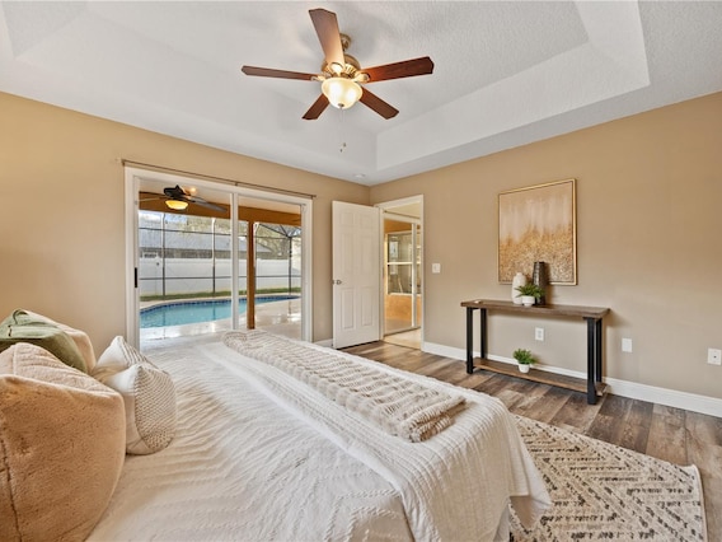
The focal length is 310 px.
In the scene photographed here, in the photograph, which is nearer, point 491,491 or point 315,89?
point 491,491

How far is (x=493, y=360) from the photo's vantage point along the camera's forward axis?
11.6 ft

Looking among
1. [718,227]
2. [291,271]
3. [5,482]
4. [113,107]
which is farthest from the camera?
[291,271]

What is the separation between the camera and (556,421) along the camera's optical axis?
2.23 metres

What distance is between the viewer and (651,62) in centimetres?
199

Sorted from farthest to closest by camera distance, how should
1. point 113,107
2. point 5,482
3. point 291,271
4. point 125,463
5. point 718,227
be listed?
point 291,271 → point 113,107 → point 718,227 → point 125,463 → point 5,482

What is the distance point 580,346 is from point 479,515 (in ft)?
8.60

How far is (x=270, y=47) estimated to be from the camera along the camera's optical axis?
8.29 ft

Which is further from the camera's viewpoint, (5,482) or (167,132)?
(167,132)

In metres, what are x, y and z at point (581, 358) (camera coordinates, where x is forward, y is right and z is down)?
(2.91, 2.15, 0.85)

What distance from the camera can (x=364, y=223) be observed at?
15.3 ft

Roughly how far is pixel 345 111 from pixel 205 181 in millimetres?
1713

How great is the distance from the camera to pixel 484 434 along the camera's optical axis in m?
1.10

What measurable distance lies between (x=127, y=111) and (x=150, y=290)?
1612mm

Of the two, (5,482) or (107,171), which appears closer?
(5,482)

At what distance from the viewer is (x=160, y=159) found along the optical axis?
124 inches

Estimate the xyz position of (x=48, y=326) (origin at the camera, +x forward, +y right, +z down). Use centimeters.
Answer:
(135, -127, 23)

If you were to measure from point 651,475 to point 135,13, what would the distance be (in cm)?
433

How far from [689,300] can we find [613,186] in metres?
1.13

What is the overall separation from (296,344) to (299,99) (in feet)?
8.50

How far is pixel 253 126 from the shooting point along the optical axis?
3.09 meters

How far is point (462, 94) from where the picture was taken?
3.12 meters

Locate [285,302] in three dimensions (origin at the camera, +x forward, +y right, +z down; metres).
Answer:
(4.34, -1.02, 0.43)
